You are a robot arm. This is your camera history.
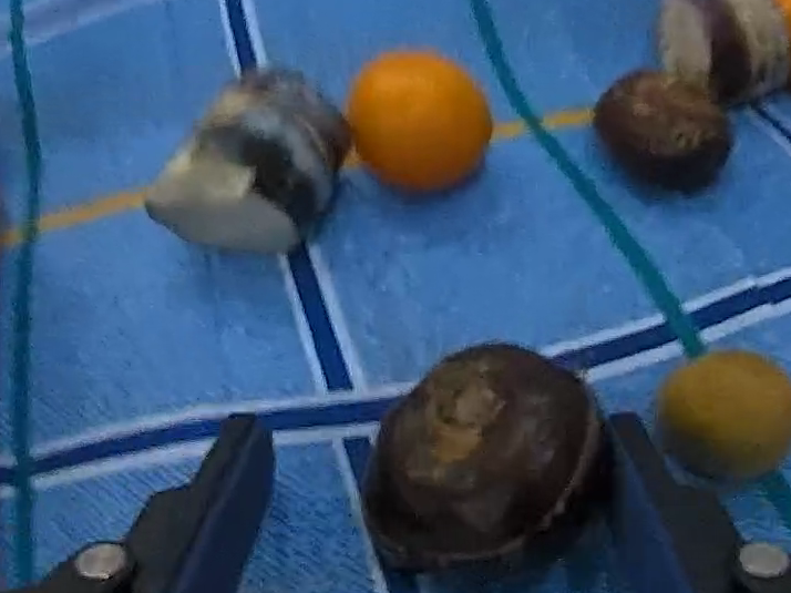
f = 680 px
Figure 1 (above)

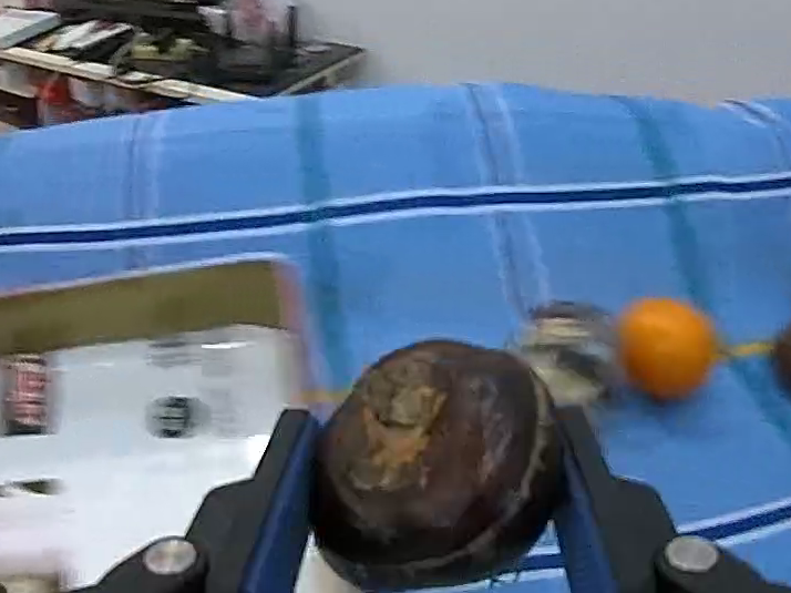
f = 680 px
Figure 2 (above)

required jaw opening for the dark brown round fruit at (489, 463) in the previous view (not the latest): 4.1 cm
